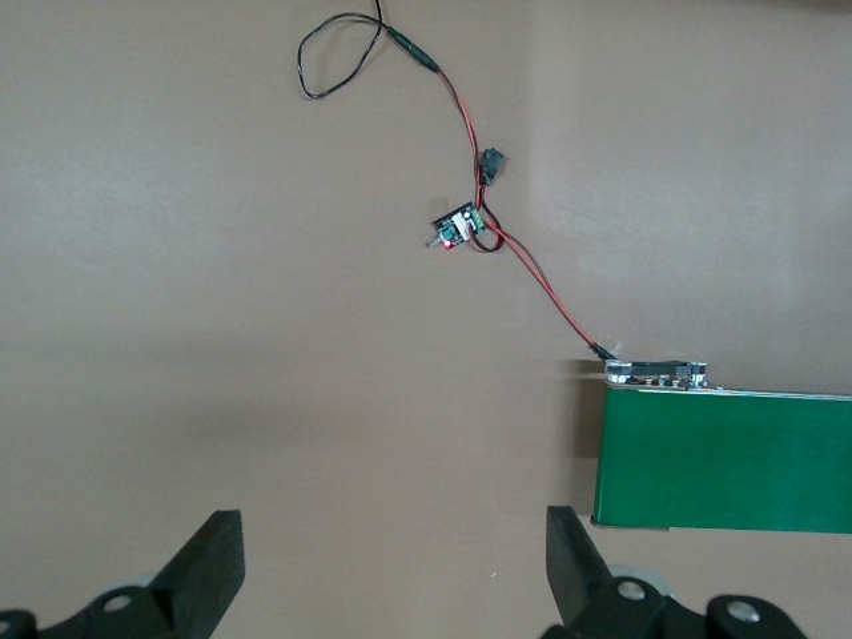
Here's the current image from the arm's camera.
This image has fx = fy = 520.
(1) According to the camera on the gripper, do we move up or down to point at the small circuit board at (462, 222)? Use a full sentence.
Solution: To be aimed dead at the small circuit board at (462, 222), I should move in my camera view up.
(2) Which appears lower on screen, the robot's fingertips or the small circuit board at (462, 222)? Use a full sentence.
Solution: The robot's fingertips are lower in the camera image.
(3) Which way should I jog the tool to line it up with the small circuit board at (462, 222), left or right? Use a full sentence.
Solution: The small circuit board at (462, 222) lies to the gripper's right.
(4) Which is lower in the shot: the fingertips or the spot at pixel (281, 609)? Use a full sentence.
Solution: In the shot, the spot at pixel (281, 609) appears lower than the fingertips.
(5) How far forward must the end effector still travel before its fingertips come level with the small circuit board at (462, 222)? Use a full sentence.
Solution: The forward offset of the small circuit board at (462, 222) from the gripper's fingertips along the gripper's axis is 41.6 centimetres.
